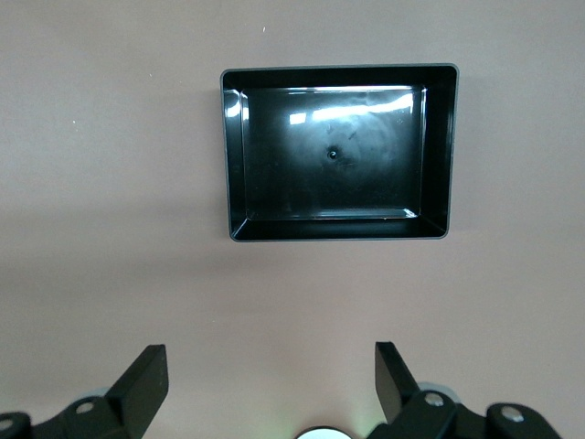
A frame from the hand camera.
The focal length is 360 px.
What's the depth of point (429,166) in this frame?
57.9 centimetres
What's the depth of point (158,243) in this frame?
63.7 centimetres
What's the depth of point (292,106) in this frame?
58.3 centimetres
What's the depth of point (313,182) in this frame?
60.7 centimetres
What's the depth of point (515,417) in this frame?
9.2 centimetres
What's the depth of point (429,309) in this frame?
64.7 centimetres
